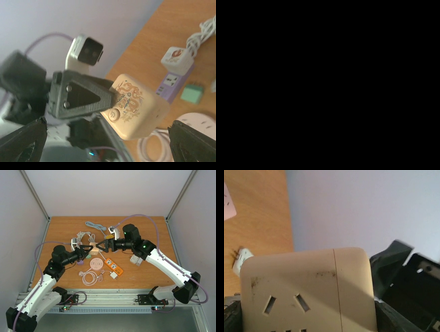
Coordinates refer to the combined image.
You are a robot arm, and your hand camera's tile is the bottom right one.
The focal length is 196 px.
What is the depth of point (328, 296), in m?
0.08
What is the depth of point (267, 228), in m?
0.62
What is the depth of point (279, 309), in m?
0.08
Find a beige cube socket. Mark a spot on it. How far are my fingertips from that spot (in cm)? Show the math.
Where the fingertips would meet: pixel (310, 312), depth ≈ 9.5 cm
Beige cube socket: pixel (311, 309), depth ≈ 8.1 cm
Ahead = object depth - fingertip depth = 8.1 - 9.5 = -1.4 cm
Right of the fingertips ≈ 0.0 cm
Down from the fingertips ≈ -0.6 cm
Total distance = sqrt(ahead^2 + right^2 + down^2) = sqrt((-1.4)^2 + 0.0^2 + (-0.6)^2) = 1.5 cm
